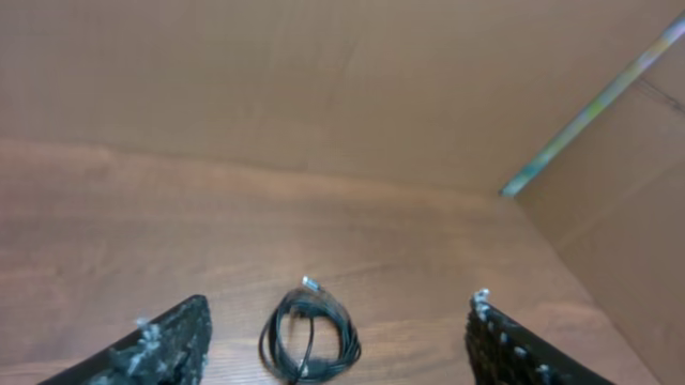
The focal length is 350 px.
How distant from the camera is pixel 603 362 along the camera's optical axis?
29.76 inches

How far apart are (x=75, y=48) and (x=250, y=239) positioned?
388 mm

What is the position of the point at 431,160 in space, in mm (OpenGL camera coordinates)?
(230, 84, -909)

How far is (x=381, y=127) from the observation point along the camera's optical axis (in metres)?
0.780

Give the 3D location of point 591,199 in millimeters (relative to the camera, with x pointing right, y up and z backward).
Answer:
(671, -17, -934)

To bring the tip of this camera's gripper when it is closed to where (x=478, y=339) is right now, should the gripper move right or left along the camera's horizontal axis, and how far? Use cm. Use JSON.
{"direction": "right", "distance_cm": 3.5}

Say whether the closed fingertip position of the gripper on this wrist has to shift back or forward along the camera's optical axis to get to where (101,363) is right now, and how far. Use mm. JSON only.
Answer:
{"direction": "back", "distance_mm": 36}

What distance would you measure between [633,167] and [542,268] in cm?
33.4

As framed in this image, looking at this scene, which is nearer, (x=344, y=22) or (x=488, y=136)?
(x=344, y=22)

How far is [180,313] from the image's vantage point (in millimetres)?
79

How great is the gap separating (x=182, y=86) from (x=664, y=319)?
1125 millimetres

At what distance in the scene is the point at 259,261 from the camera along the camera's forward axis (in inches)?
23.04

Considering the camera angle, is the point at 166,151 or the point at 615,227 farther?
the point at 615,227

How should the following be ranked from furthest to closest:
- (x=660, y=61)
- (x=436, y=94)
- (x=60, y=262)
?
(x=660, y=61) > (x=436, y=94) > (x=60, y=262)

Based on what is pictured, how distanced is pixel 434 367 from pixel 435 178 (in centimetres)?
52.0

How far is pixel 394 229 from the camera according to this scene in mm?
784

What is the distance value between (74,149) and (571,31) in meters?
0.987

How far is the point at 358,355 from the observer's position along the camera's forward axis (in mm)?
531

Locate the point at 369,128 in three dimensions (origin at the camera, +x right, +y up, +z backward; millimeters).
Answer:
(57, 142, -772)

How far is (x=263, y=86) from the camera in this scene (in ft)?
2.068

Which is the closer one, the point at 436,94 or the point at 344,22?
the point at 344,22

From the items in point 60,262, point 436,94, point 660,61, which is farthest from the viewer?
point 660,61

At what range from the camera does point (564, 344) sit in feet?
2.440

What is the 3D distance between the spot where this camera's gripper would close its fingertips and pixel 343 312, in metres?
0.508

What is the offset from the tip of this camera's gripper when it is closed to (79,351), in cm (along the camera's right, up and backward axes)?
(-30.7, -15.1, -30.6)

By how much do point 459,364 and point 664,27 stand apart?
87.9 cm

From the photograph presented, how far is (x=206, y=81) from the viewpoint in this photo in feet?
1.950
